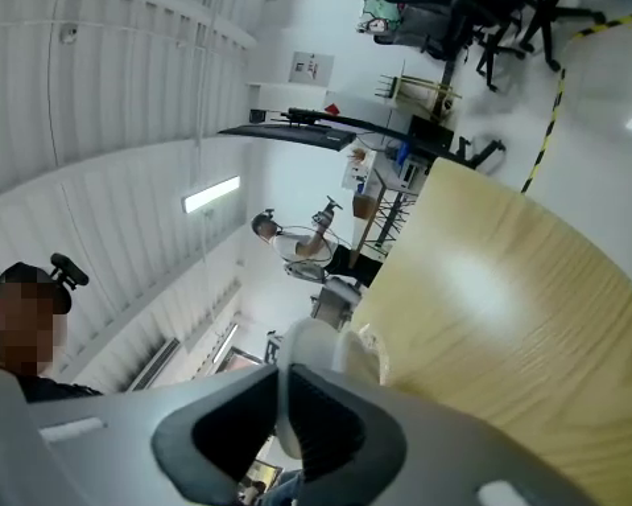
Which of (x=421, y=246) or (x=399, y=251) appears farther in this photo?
(x=399, y=251)

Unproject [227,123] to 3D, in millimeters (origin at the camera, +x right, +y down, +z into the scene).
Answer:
(-1264, -1974, 2536)

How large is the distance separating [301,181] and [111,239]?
2.873 metres

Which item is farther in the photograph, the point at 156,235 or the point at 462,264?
the point at 156,235

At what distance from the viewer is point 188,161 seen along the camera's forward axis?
2.124m

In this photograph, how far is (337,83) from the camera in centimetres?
234.3

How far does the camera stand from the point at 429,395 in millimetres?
192

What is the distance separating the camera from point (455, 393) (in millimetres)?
158

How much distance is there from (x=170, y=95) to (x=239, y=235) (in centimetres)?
309.9

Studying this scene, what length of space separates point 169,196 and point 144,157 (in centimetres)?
61.2

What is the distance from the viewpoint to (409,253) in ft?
1.445

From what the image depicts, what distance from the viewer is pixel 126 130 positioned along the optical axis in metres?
1.169

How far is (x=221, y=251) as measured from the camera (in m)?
3.721

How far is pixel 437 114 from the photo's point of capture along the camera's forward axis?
2179mm

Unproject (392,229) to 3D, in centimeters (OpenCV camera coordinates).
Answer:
(125.9, -39.5, 322.5)

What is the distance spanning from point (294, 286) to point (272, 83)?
3.981m

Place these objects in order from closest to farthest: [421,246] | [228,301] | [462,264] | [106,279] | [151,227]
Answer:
[462,264]
[421,246]
[106,279]
[151,227]
[228,301]

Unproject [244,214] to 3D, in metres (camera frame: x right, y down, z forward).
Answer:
(-1.491, -0.828, 4.008)

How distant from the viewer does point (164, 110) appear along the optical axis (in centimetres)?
147.9

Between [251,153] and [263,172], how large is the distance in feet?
1.330

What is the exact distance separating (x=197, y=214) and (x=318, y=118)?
230.0 cm

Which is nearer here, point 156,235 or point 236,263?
point 156,235

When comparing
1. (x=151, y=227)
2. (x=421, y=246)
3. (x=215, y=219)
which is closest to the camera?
(x=421, y=246)
